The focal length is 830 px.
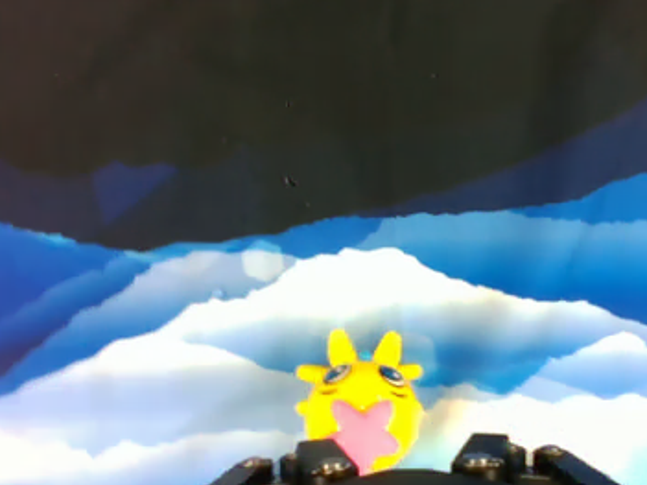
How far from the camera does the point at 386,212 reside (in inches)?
15.11

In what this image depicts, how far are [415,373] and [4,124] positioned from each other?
216mm

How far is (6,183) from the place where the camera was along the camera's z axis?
38.8 cm

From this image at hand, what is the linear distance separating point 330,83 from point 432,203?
2.83 inches

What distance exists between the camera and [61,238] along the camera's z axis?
389 mm

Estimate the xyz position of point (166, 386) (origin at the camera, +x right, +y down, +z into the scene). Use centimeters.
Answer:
(-7.1, 6.6, 39.1)

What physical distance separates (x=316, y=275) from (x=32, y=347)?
0.429 feet

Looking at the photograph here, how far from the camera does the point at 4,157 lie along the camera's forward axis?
1.270 feet

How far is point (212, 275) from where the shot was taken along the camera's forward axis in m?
0.388

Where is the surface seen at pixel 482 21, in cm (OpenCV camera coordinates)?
(7.3, -10.2, 37.7)

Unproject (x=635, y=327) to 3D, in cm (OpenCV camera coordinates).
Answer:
(14.9, 4.1, 38.7)

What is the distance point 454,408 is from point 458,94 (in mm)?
147

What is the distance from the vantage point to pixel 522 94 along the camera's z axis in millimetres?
379

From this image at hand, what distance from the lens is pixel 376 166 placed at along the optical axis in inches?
15.06

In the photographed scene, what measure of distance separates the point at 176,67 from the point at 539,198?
0.176 metres

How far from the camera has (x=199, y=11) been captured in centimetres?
38.0

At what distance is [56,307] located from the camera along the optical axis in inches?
15.38

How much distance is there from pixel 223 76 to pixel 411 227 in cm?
10.9
